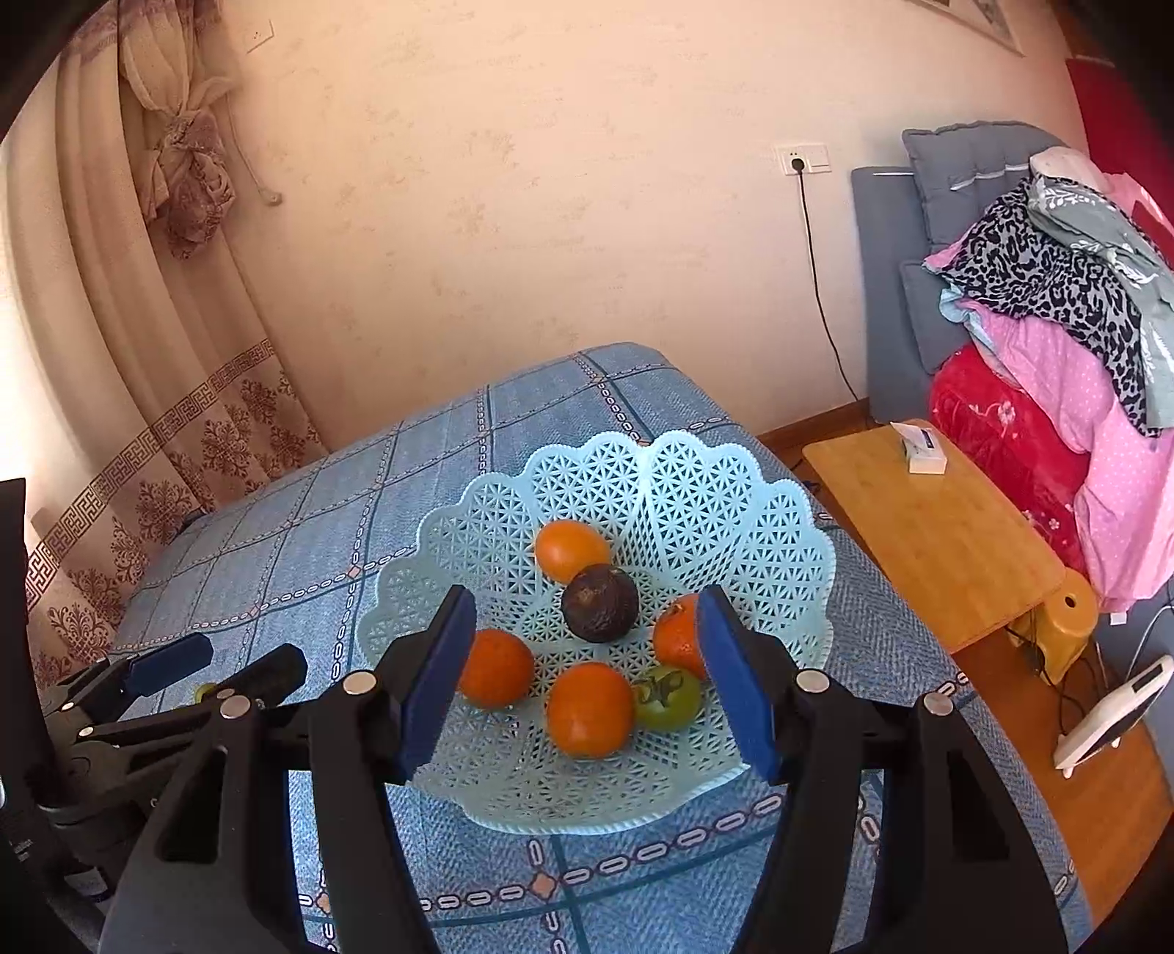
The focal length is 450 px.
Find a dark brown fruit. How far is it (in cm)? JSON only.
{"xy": [600, 602], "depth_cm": 20.2}
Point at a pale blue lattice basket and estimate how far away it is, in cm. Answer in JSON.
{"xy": [660, 478], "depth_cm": 25.6}
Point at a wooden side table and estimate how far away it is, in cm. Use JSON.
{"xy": [932, 529], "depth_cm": 66.0}
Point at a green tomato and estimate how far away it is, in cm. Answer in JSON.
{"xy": [668, 696], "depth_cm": 15.0}
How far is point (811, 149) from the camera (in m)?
0.886
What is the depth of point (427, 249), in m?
0.945
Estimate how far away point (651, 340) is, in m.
1.161
